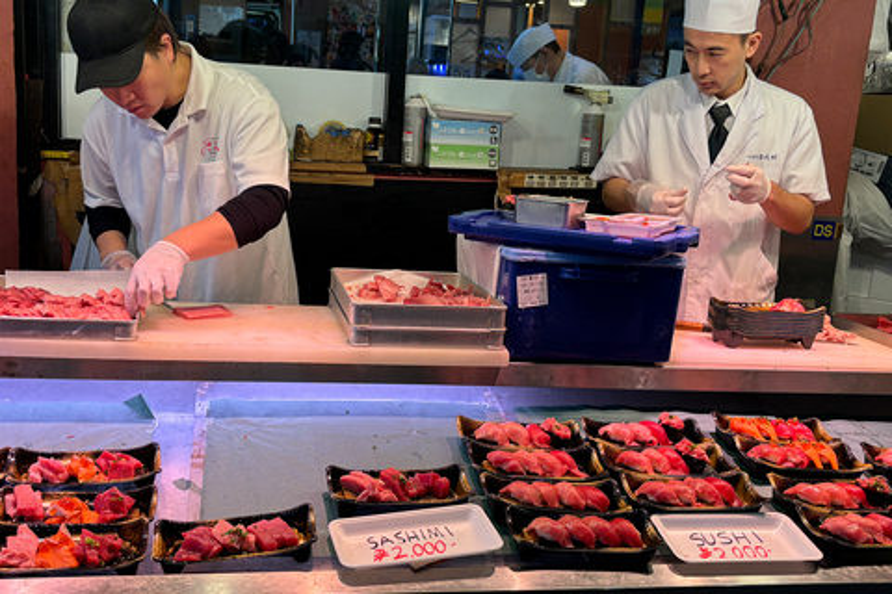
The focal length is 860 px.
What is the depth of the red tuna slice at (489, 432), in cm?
251.8
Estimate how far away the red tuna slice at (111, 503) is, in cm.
196.3
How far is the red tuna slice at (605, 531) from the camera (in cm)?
199.9
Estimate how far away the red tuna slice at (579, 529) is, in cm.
198.2
